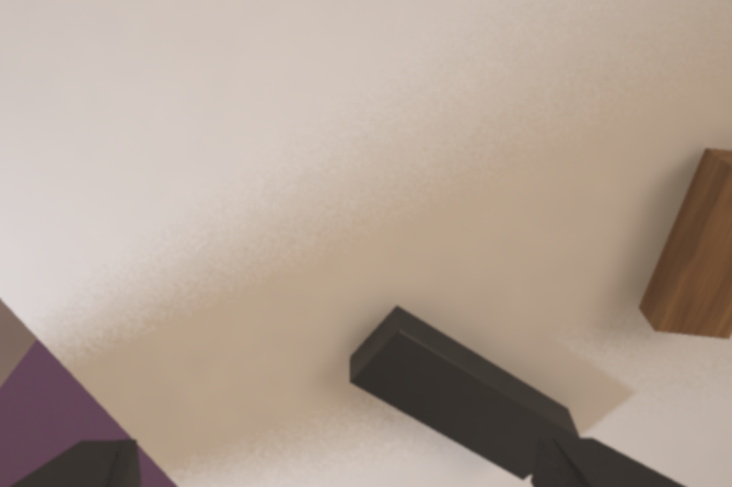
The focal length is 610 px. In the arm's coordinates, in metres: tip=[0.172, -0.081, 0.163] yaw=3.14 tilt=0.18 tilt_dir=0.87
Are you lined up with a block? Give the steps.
Block: at (458, 392)
Spot straight below the gripper: (352, 146)
Offset right in the picture ~ 0.053 m
Offset up in the picture ~ -0.106 m
Picture right, in the arm's axes = (cos(yaw), sin(yaw)) = (cos(3.14), sin(3.14)) = (-1.000, 0.002)
Picture up, in the arm's axes = (-sin(yaw), cos(yaw)) = (-0.002, -1.000)
Move = offset right * picture right + offset up * picture up = 0.053 * (-1.000, 0.002) + (-0.106) * (-0.002, -1.000) = (-0.053, 0.106) m
New position = tip + move = (0.172, -0.081) + (-0.053, 0.106) = (0.119, 0.025) m
Distance to move = sqrt((-0.053)**2 + 0.106**2) = 0.119 m
Lined up (within 0.02 m)? 0.119 >= 0.02, so no
